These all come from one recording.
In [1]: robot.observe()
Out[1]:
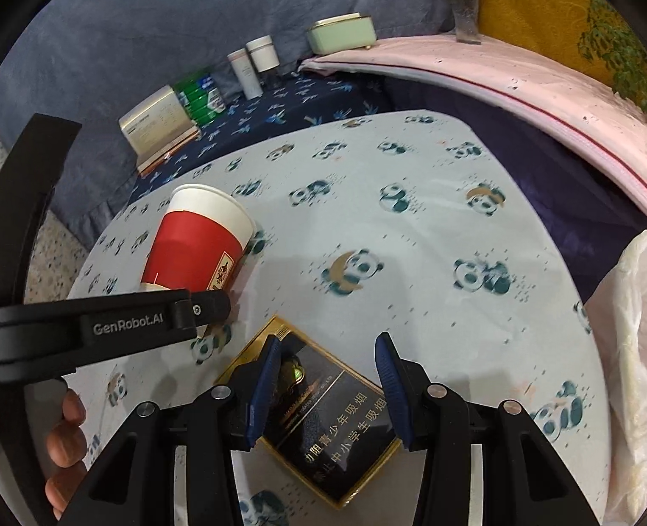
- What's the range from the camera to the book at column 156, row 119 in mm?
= 619
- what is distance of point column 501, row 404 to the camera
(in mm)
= 60
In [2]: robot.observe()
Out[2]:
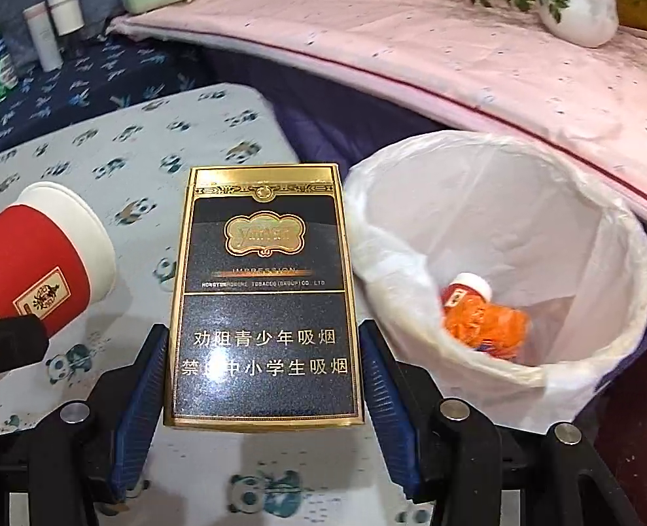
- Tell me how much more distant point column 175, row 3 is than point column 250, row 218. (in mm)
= 670
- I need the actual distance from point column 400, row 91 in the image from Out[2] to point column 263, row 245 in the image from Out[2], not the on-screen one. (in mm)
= 346
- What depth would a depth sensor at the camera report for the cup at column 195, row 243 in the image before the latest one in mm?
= 140
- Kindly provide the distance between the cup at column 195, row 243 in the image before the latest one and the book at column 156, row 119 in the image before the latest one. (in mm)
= 802
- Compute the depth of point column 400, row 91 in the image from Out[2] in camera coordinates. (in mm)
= 405
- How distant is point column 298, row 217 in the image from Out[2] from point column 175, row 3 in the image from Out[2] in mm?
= 974
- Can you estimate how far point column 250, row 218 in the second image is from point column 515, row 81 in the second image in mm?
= 395
